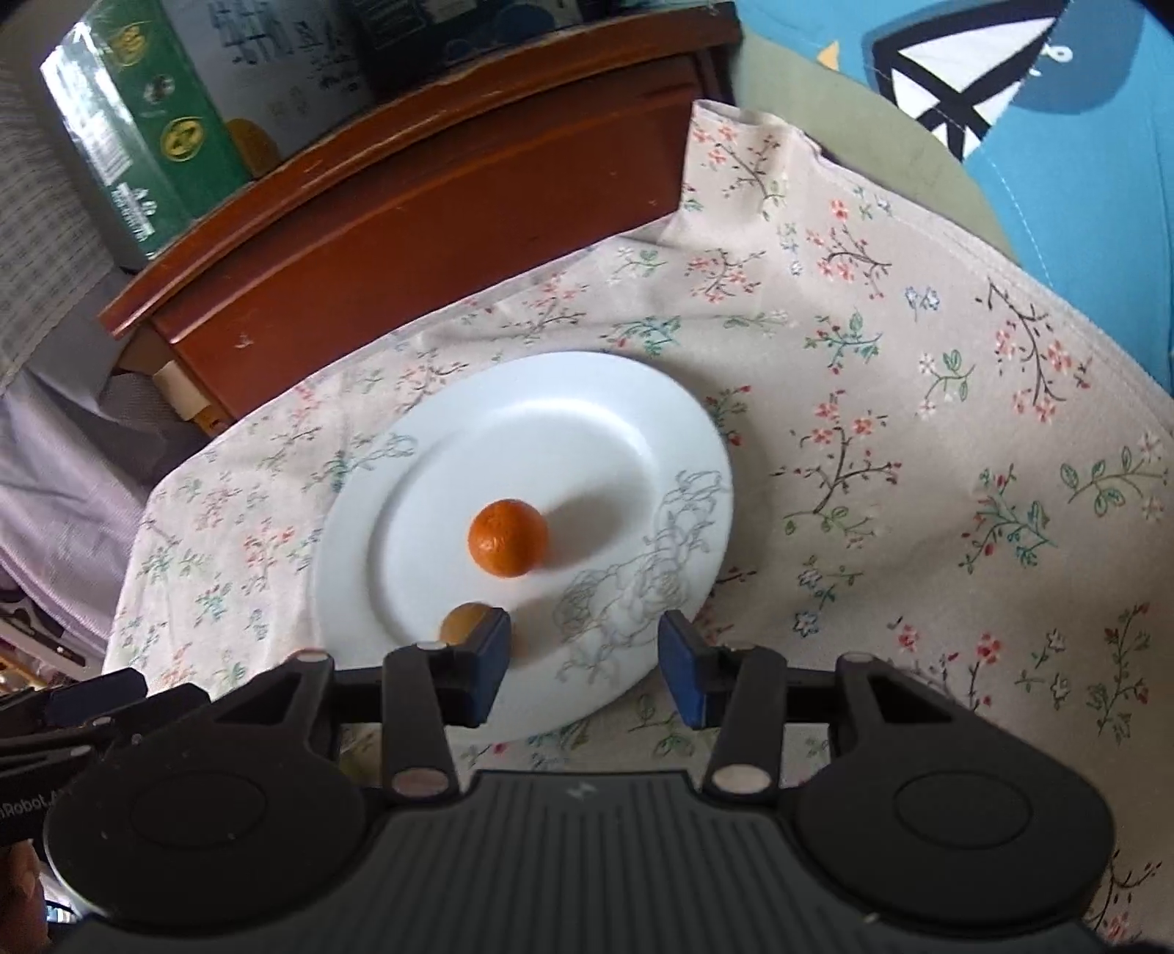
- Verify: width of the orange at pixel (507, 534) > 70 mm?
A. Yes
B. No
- B
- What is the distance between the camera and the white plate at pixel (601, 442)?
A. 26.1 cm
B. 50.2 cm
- A
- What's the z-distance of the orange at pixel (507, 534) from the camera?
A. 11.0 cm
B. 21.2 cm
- B
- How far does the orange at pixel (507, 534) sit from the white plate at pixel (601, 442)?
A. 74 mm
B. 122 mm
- A
